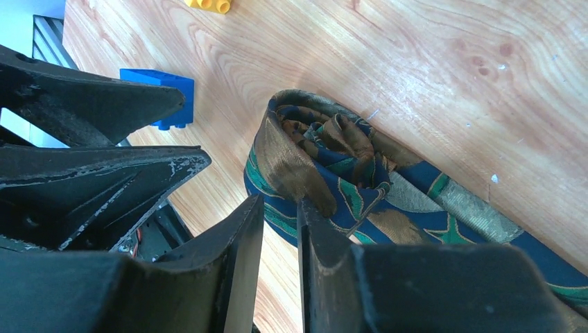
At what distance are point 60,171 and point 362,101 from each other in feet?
0.490

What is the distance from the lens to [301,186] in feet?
0.461

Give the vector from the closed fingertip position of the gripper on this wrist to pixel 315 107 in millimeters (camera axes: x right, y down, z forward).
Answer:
(20, -52, 27)

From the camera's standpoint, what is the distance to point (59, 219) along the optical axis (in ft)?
0.451

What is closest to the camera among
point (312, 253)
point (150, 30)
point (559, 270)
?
point (312, 253)

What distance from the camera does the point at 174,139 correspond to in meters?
0.291

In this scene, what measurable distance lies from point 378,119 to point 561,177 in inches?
3.33

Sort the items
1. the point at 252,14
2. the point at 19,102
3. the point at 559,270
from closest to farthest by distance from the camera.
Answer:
the point at 559,270, the point at 19,102, the point at 252,14

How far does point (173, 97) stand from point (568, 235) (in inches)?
8.76

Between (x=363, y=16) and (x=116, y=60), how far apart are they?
0.285 metres

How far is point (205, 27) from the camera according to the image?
0.234 meters

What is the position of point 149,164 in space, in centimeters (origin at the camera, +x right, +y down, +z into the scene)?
(-6.9, 0.0, 14.4)

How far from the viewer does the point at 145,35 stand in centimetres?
28.3

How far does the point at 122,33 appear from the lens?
0.307m

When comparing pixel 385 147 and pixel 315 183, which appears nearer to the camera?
pixel 315 183

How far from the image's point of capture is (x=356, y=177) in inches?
5.79

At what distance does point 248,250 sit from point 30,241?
0.314 ft

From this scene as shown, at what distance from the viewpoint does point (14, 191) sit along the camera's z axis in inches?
4.62

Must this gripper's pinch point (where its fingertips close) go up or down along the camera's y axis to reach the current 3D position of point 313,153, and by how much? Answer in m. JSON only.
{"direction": "up", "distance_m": 0.023}

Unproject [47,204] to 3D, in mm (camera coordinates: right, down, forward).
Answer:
(-107, 17, 129)

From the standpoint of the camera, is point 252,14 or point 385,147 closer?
point 385,147

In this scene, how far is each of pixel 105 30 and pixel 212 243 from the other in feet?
1.139

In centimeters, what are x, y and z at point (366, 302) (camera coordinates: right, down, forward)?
(0.8, 1.4, 3.0)

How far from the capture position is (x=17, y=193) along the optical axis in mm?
118

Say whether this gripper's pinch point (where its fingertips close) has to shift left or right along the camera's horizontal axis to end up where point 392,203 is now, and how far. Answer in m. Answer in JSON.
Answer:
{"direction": "right", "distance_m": 0.061}

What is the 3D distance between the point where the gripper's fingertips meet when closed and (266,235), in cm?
10.3

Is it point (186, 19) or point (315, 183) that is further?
point (186, 19)
